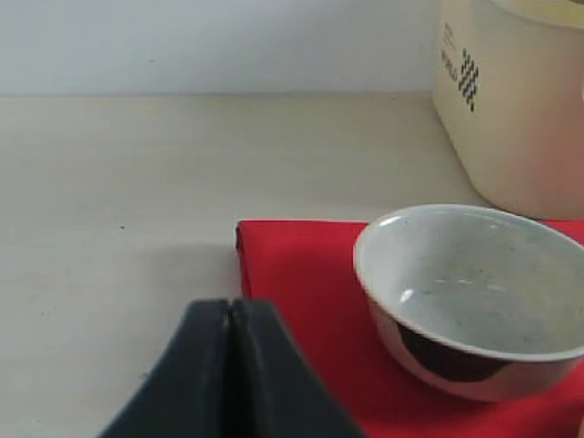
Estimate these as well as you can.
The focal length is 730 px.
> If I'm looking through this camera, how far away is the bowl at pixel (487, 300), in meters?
Estimated at 0.411 m.
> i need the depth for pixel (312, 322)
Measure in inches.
15.6 in.
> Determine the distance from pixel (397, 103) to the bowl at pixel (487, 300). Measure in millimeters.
I get 293 mm.
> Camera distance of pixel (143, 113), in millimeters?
624 mm, roughly.
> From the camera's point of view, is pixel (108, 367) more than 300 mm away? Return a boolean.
true
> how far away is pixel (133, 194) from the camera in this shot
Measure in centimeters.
I'd estimate 51.7 cm.
